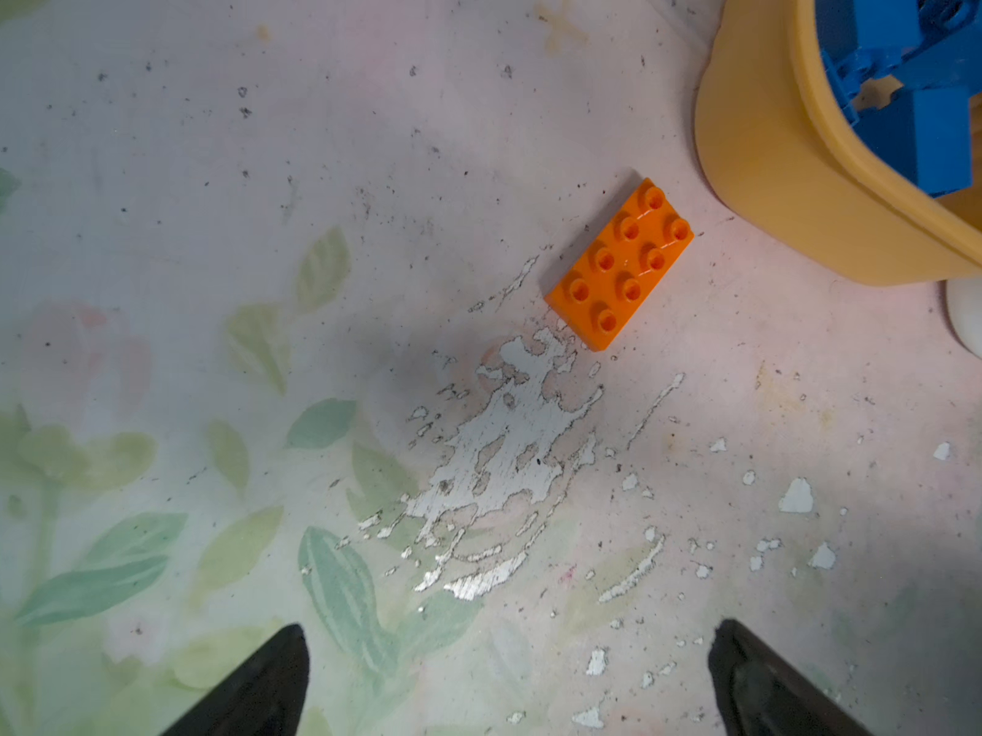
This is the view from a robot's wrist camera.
From the yellow tub near (790,167), is the gripper toward the left or right edge of the image?
Left.
moving the gripper right: does that increase its distance from the blue block near (917,134)? (yes/no)
No.
If the gripper has to get closer to the blue block near (917,134), which way should it move vertically in the image, down or up?
Up.
